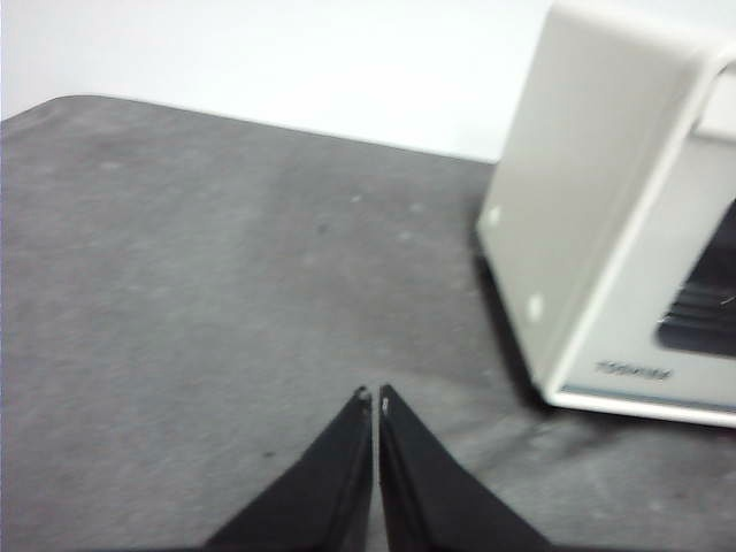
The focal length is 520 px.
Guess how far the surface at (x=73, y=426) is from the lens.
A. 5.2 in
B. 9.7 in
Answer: B
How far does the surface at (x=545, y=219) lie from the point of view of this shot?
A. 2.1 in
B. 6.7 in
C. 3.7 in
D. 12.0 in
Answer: D
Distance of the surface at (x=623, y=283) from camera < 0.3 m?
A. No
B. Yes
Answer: B
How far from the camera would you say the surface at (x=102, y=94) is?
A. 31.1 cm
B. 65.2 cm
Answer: B
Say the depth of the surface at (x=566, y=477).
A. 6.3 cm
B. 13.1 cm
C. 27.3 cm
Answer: C
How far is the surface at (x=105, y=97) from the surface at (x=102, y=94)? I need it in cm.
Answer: 0.4 cm
